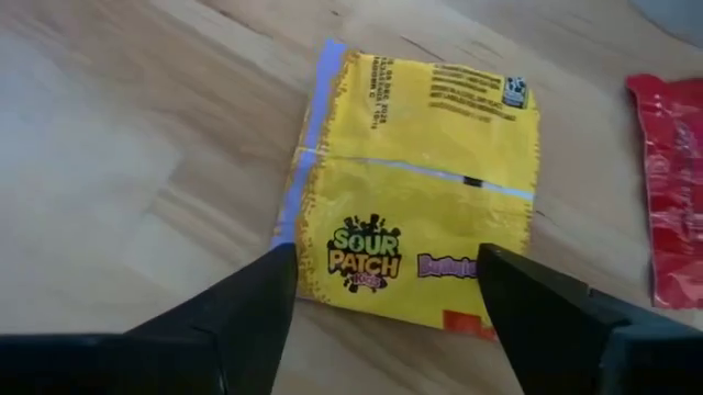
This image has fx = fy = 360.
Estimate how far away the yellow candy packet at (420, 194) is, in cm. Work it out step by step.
True size ~ 8.3 cm
Edge pixels: (394, 318), (449, 65)
Size in pixels = sqrt((449 - 394)**2 + (318 - 65)**2) = 259 px
Distance from the camera = focal length * true size / size in pixels = 360 * 8.3 / 259 = 11.5 cm
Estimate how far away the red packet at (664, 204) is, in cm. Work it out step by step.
True size ~ 7.8 cm
Edge pixels: (664, 80), (664, 307)
Size in pixels = 307 - 80 = 227 px
Distance from the camera = focal length * true size / size in pixels = 360 * 7.8 / 227 = 12.4 cm
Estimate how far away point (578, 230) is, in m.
0.118
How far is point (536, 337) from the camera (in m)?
0.077
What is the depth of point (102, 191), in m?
0.115
